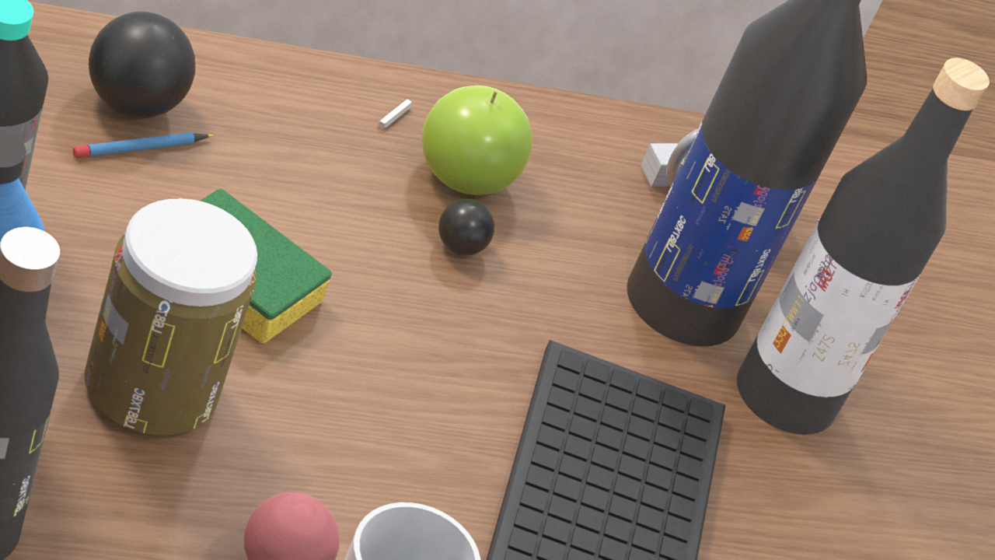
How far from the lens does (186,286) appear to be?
1346mm

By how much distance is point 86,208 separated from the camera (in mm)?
1558

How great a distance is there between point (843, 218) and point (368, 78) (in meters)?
0.422

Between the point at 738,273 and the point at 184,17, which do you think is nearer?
the point at 738,273

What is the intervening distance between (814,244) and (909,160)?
97 mm

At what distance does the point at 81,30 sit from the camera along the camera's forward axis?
1688mm

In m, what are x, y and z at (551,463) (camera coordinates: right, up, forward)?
(0.035, -0.119, 1.494)

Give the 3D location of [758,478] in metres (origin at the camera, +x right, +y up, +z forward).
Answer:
(0.177, -0.135, 1.565)

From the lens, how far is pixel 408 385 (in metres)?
1.530

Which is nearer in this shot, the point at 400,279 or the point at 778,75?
the point at 778,75

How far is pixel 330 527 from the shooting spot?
1.358 meters

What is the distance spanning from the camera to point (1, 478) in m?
1.272

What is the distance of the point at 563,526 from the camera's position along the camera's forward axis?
57.40 inches

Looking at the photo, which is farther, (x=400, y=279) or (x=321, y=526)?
(x=400, y=279)

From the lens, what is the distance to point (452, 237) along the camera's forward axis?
5.291 ft

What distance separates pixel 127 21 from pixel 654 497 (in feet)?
1.610

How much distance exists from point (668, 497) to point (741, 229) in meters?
0.192
